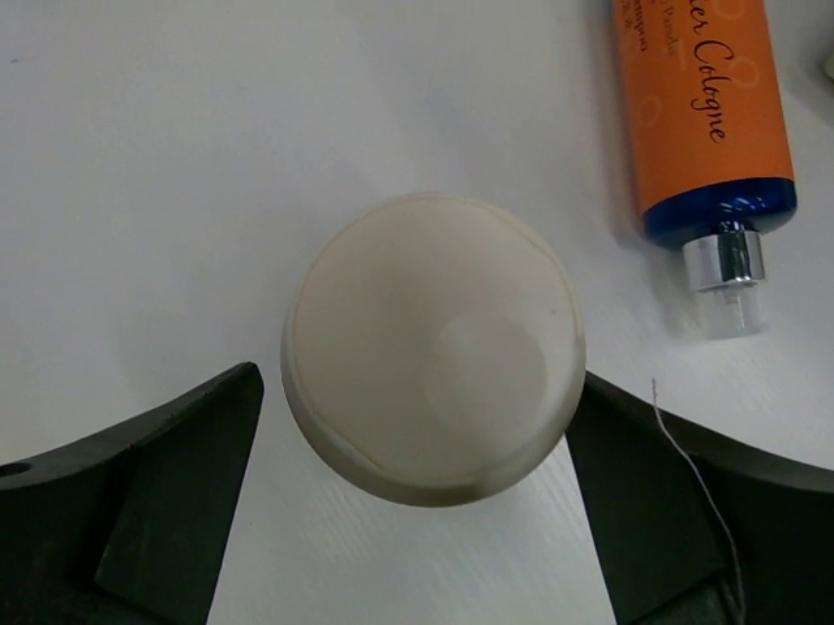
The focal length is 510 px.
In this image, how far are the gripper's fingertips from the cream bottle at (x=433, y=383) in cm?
7.0 cm
